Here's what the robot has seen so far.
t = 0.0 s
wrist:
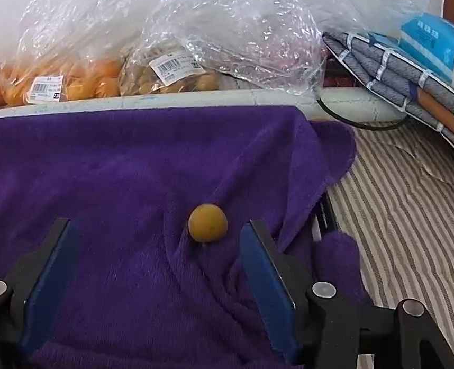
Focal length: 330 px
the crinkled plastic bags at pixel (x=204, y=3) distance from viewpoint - 12.4 inches
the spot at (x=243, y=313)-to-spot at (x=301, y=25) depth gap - 3.8 inches
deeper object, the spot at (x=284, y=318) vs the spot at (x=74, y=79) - the spot at (x=74, y=79)
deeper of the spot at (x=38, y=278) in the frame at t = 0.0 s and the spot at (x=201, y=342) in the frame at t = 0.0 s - the spot at (x=201, y=342) in the frame at t = 0.0 s
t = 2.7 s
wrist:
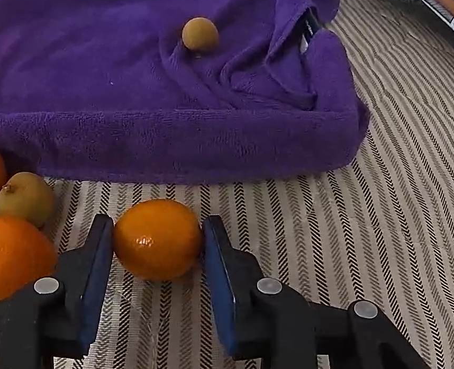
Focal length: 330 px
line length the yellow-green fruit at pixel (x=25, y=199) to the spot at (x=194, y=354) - 3.7 inches
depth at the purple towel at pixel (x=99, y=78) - 7.5 inches
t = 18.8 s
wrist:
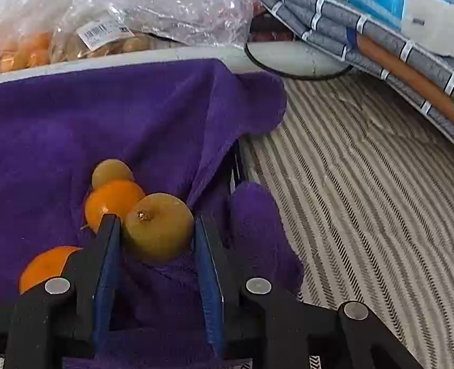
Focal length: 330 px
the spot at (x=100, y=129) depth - 8.7 inches
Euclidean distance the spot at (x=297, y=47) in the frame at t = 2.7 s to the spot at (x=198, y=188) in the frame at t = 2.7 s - 4.4 inches
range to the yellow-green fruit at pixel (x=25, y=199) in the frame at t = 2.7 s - 4.7 inches
